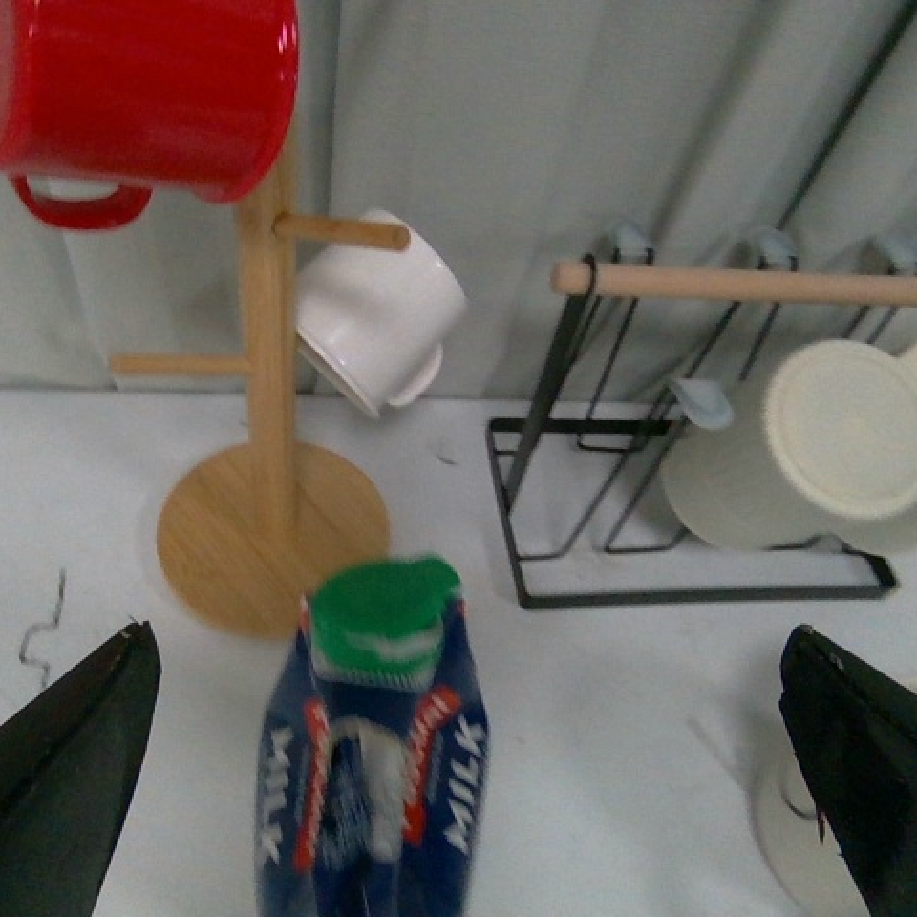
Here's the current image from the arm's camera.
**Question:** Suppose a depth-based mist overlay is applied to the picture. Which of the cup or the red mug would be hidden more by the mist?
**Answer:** the cup

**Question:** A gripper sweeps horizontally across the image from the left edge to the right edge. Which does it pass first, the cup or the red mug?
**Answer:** the red mug

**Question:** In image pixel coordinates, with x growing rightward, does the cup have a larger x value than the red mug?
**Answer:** yes

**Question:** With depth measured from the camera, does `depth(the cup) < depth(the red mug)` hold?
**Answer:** no

